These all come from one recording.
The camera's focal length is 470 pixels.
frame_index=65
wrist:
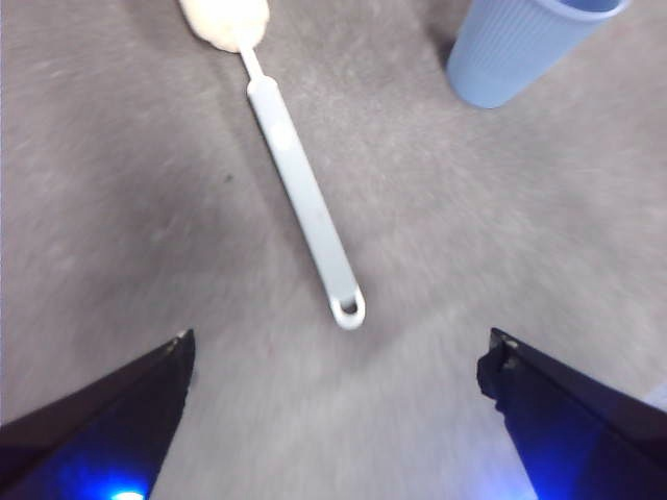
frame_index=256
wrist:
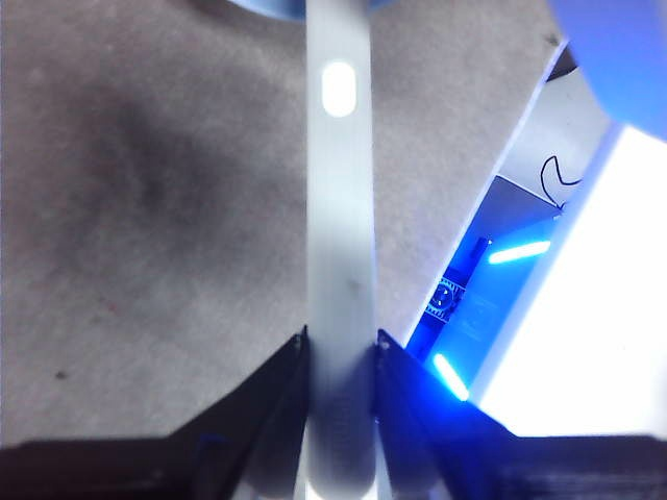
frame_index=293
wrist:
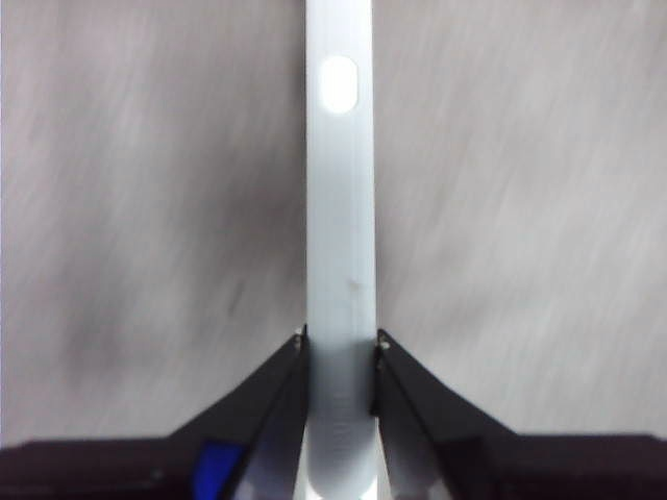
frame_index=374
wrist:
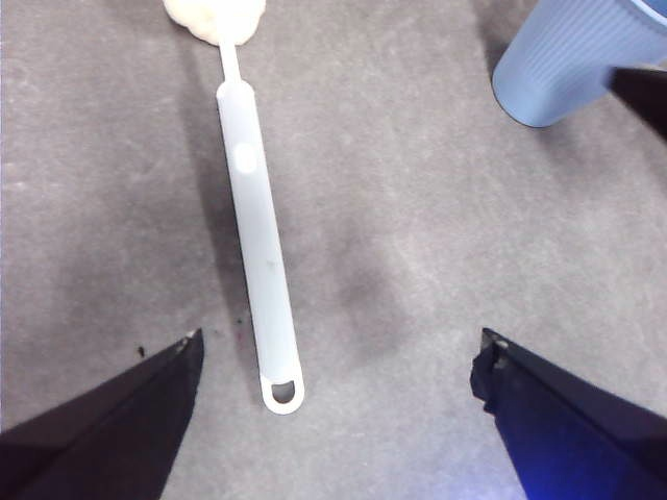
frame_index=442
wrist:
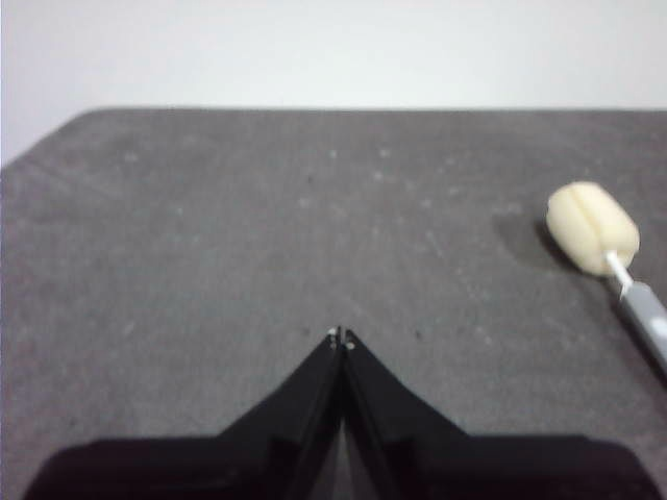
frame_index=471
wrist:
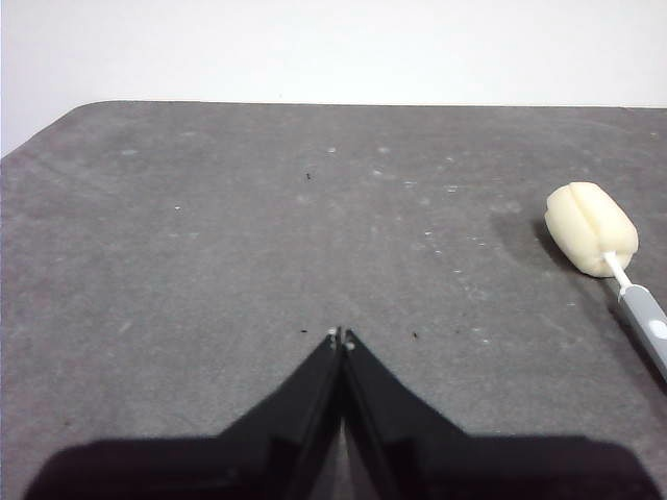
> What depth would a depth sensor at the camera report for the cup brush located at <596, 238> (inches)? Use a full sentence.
Along the camera's viewing axis, the cup brush located at <596, 238> is 13.8 inches out.
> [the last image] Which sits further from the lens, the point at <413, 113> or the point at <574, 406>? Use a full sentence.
Comparing the point at <574, 406> with the point at <413, 113>, the object at greater depth is the point at <413, 113>.
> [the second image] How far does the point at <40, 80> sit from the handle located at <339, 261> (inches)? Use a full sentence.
A string stretched from the handle located at <339, 261> to the point at <40, 80> would measure 9.1 inches.
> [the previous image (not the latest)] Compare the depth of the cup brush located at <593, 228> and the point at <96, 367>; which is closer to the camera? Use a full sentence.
Depth-wise, of the cup brush located at <593, 228> and the point at <96, 367>, the nearer is the point at <96, 367>.
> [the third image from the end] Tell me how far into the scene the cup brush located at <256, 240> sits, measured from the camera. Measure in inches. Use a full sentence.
The z-distance from the camera to the cup brush located at <256, 240> is 9.2 inches.
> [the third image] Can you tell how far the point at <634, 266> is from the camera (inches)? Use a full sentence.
The depth of the point at <634, 266> is 10.3 inches.
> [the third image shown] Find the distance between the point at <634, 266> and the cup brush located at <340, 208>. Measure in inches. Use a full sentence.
The 3D distance between the point at <634, 266> and the cup brush located at <340, 208> comes to 8.5 inches.
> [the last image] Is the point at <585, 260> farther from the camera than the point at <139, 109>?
No.
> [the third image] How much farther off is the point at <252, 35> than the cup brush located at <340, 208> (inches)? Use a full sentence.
Compared with the cup brush located at <340, 208>, the point at <252, 35> is farther from the lens by 5.4 inches.
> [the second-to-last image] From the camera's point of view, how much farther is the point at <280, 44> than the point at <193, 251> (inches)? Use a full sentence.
Depth-wise, the point at <280, 44> exceeds the point at <193, 251> by 11.9 inches.
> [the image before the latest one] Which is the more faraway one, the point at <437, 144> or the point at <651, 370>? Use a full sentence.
Given the point at <437, 144> and the point at <651, 370>, the farther one from the lens is the point at <437, 144>.
